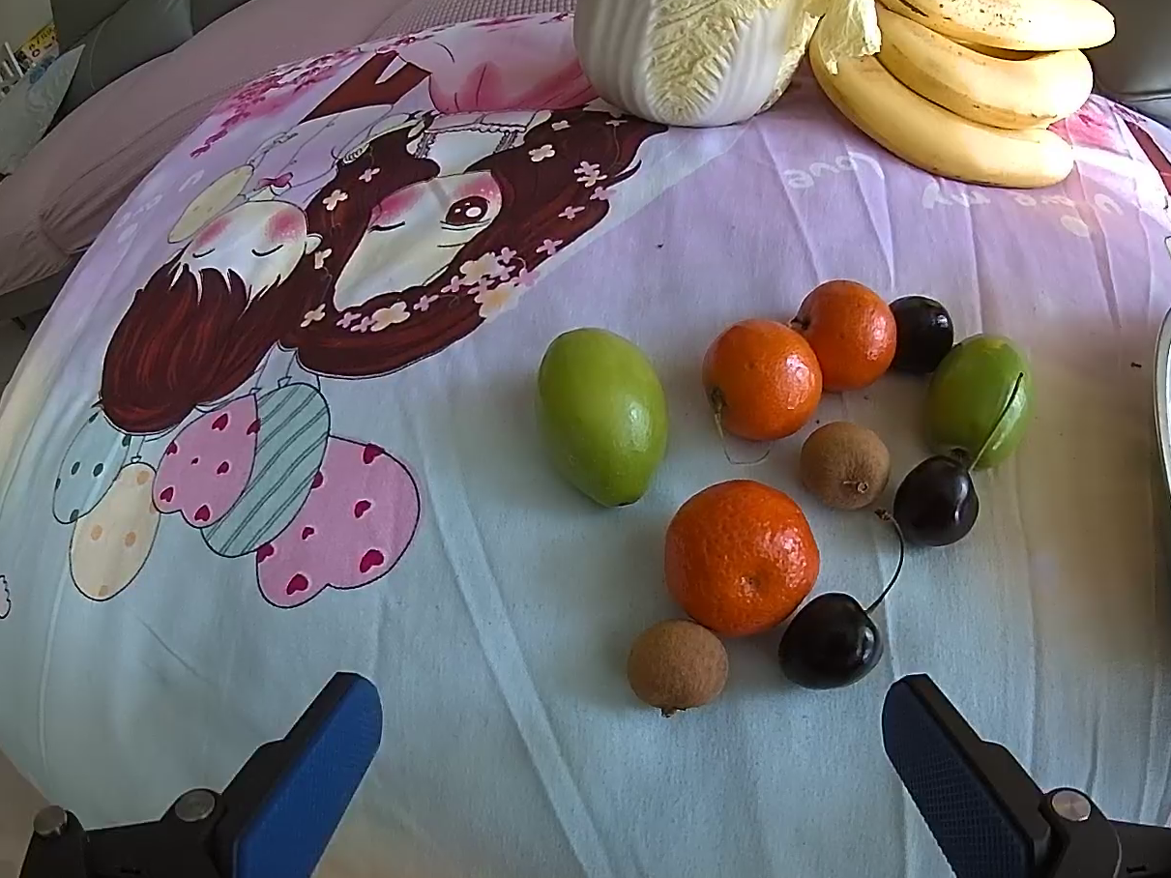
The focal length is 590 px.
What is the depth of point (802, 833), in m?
0.137
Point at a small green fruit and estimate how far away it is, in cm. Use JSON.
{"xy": [601, 409], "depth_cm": 16.1}
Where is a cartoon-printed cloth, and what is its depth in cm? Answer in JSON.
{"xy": [263, 466], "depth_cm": 19.6}
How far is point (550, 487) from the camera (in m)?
0.183
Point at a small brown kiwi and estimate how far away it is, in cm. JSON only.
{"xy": [843, 461], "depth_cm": 16.0}
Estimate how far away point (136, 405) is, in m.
0.213
